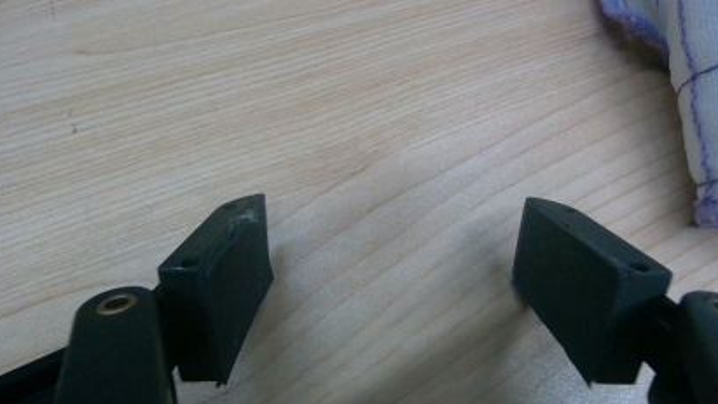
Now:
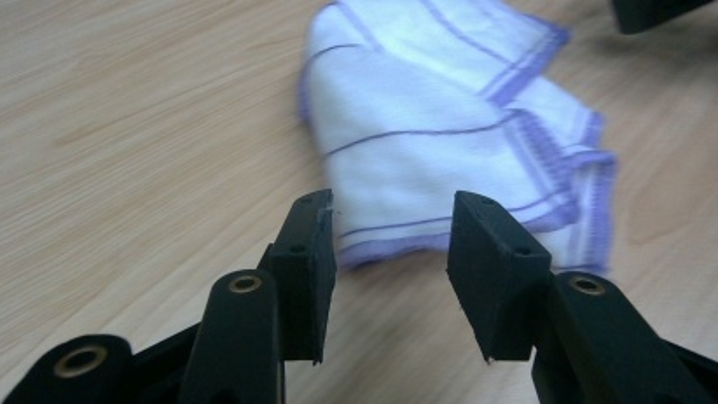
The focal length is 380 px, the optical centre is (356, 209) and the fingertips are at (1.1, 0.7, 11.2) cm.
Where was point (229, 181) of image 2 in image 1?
[512, 80]
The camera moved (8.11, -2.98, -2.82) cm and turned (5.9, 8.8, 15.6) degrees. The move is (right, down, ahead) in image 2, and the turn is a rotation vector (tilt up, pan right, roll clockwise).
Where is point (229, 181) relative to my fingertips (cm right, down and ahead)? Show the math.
Match in image 1: (512, 80)
Lens distortion: small
Without the rotation = (512, 80) rotated by (-5.9, -8.8, -15.6) degrees = (413, 100)
Parallax in x = 413 - 229 = 184 px
Pixels from centre = 413 - 356 = 57 px
Depth = (focal length × move right - pixels from centre × move ahead) / parallax = (380 × 8.11 - 57 × (-2.82)) / 184 = (3081.8 - (-160.74)) / 184 = 3242.54 / 184 = 17.6 cm
Right of the camera = (x - centre x) × depth / focal length = (229 - 356) × 17.6 / 380 = -5.9 cm
Down from the camera = (y - centre y) × depth / focal length = (181 - 209) × 17.6 / 380 = -1.3 cm
Offset = (right, down, depth) - fingertips = (-5.9, -1.3, 17.6) - (1.1, 0.7, 11.2) = (-7.0, -2.0, 6.4) cm
Between the fingers? no
